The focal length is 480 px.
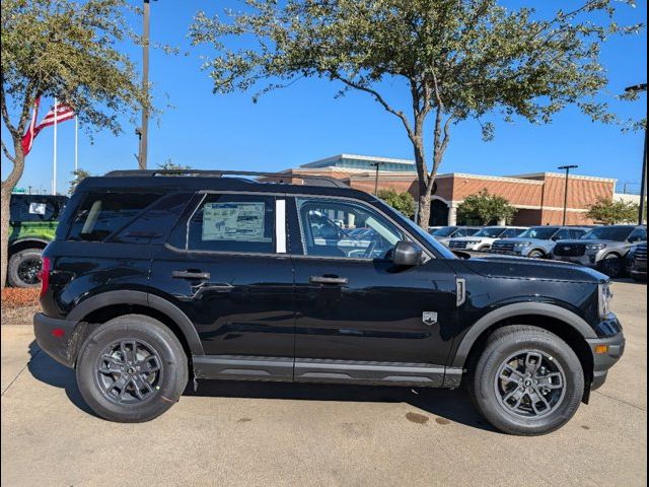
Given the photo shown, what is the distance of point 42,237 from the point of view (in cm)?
884

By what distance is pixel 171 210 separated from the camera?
3.85m

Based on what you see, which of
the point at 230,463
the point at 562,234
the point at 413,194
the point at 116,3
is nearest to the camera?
the point at 230,463

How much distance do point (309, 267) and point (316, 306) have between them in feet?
0.98

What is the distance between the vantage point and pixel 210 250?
3.74 m

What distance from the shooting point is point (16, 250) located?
8805 mm

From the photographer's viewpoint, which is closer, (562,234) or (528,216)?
(562,234)

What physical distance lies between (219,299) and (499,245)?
1584 centimetres

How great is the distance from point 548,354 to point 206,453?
8.44 ft

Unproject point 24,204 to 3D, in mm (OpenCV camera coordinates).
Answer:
(-5625, -733, 9094)

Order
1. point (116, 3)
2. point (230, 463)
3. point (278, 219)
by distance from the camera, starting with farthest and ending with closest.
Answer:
point (116, 3)
point (278, 219)
point (230, 463)

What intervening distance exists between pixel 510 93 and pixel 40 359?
7.94 metres

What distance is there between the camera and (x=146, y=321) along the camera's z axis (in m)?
3.73

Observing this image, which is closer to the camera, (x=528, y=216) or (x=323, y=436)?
(x=323, y=436)

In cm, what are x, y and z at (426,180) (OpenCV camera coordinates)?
(187, -116, 889)

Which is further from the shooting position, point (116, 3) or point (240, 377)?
point (116, 3)

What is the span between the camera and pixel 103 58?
714cm

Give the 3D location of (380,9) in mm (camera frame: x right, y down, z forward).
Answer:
(863, -3583, 7426)

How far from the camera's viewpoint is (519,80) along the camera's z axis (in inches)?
318

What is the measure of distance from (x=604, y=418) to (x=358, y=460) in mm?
2252

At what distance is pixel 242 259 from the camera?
3686 millimetres

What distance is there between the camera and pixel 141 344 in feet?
12.2

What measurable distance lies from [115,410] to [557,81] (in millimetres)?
7880
